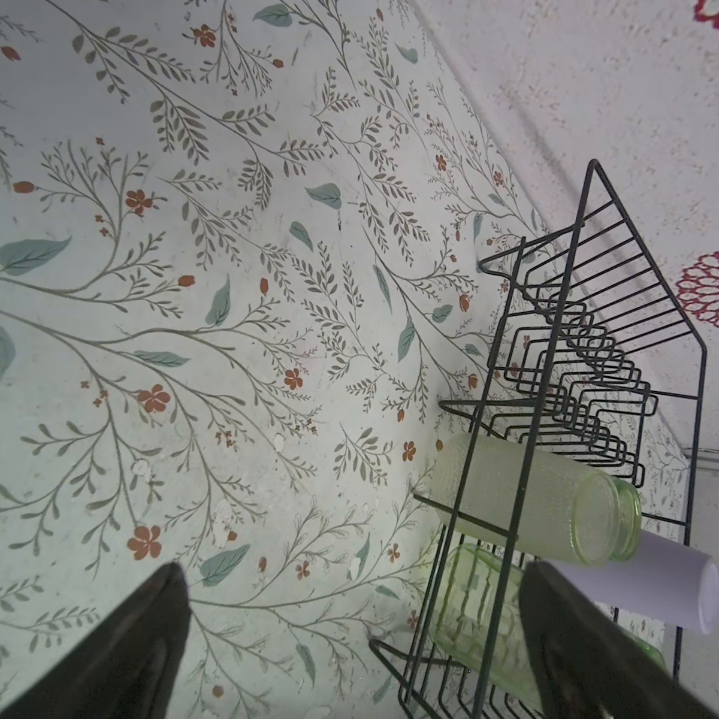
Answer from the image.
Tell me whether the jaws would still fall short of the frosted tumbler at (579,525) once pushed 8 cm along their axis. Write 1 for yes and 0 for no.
1
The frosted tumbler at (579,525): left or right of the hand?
right
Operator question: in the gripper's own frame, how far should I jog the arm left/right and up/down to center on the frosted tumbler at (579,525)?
13.9 cm to the right, 11.2 cm down
